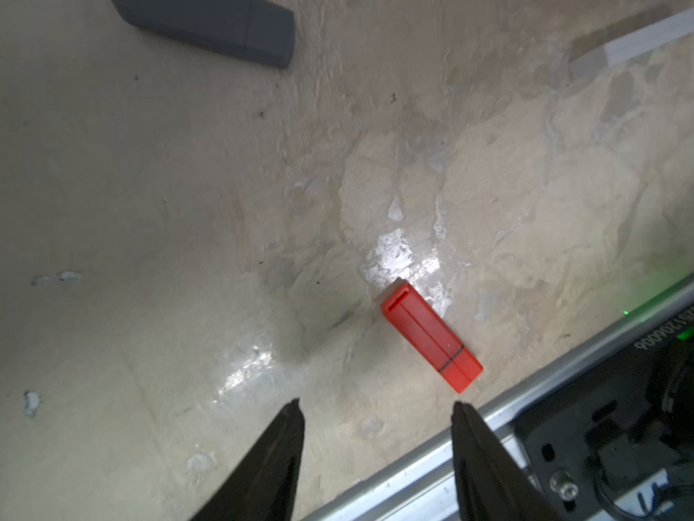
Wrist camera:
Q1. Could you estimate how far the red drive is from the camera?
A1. approx. 0.126 m

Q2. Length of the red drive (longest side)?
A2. approx. 0.054 m

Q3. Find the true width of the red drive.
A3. approx. 0.016 m

